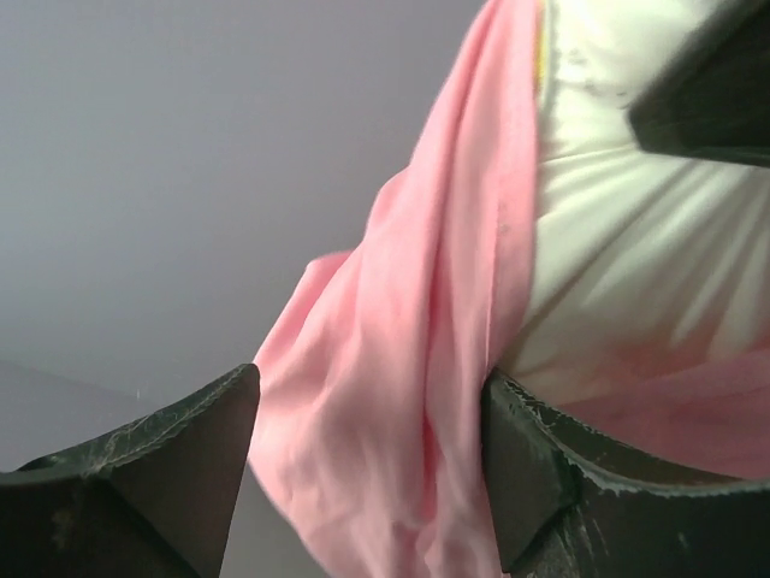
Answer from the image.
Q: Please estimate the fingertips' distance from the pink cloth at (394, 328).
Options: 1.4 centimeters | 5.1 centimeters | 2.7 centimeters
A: 2.7 centimeters
